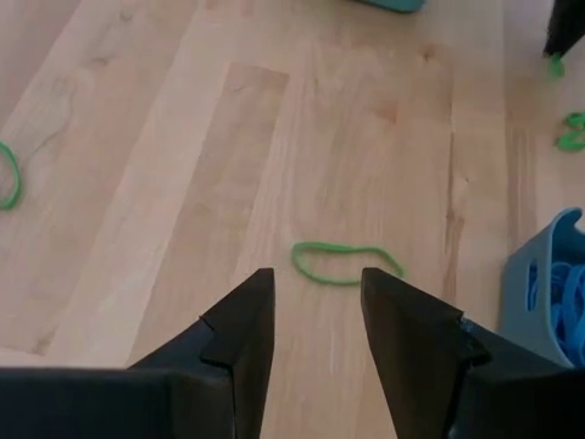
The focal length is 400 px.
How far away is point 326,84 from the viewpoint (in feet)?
1.076

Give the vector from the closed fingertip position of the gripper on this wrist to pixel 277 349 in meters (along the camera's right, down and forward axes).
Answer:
(-0.017, 0.059, 0.131)

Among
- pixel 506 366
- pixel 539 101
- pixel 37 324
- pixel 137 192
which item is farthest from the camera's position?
pixel 539 101

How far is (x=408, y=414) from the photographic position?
0.079 meters

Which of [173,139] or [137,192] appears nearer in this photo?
[137,192]

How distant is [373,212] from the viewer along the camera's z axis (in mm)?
287

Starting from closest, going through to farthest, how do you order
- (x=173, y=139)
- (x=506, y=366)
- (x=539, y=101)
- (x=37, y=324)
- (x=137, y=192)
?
(x=506, y=366), (x=37, y=324), (x=137, y=192), (x=173, y=139), (x=539, y=101)

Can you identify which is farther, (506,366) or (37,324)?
(37,324)

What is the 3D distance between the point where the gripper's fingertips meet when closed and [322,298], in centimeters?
15.1

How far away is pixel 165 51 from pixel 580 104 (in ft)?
1.200

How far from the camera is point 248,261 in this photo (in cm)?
26.0

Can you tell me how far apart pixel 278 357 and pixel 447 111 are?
0.242 m

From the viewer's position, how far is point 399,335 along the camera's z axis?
3.25 inches

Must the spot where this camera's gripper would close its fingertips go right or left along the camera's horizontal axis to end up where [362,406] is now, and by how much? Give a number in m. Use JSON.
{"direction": "right", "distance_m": 0.034}

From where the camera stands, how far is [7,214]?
0.251m

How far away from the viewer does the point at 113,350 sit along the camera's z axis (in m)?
0.228

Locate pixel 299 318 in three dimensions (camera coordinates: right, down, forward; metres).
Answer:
(0.004, 0.063, 0.249)

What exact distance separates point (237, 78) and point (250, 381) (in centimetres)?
28.9

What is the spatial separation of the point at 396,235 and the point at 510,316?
0.285 ft

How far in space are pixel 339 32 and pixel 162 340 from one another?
0.294 meters

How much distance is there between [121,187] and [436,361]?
0.824 ft

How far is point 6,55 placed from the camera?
29.9 cm

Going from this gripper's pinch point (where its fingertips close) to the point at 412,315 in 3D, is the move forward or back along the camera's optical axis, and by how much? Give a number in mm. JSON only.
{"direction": "back", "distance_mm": 33}

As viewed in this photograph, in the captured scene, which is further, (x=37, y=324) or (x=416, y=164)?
(x=416, y=164)

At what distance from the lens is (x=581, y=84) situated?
368 millimetres

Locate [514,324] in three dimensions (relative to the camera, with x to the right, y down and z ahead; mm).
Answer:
(137, 65, 245)

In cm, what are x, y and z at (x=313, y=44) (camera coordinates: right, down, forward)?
(1.8, -15.2, 34.4)
